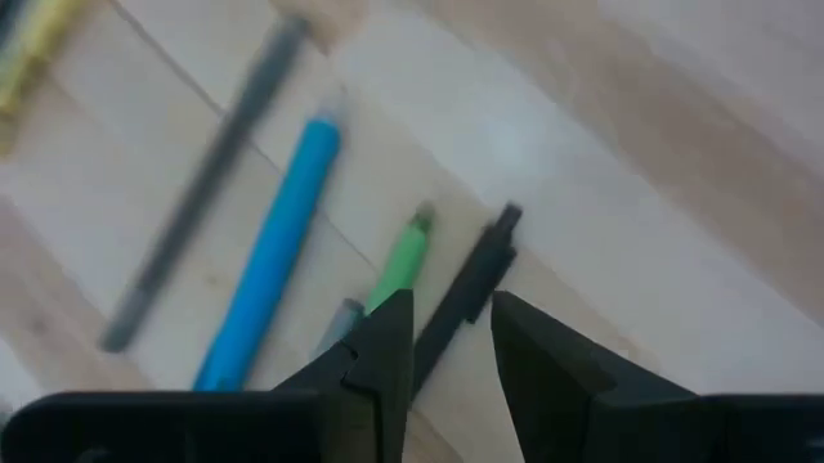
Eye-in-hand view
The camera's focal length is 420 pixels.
What left/right and up/down correction puts the grey pen at (206, 180) dead ahead of the jaws? Roughly is fine. Tell me briefly. Answer: 9 centimeters left and 2 centimeters up, roughly.
How far must I push the gripper forward so the fingertips line up with the green pen at (401, 257)? Roughly is fine. Answer in a sentence. Answer: That'd be 4 centimeters.
Should the end effector go left or right so it's aligned with the blue marker? Tell me briefly. Answer: Left, no doubt.
How far laterally do the gripper fingers have to travel to be aligned with the black pen at (475, 278)? Roughly is fine. Tell me briefly. Answer: Should be 1 centimeter right.
What forward advance puts the fingertips level with the black pen at (475, 278)? Roughly is fine. Tell me briefly. Answer: 3 centimeters.
How far from the camera would you say the blue marker is? Roughly is fine. Tell me briefly. Answer: About 15 centimeters.
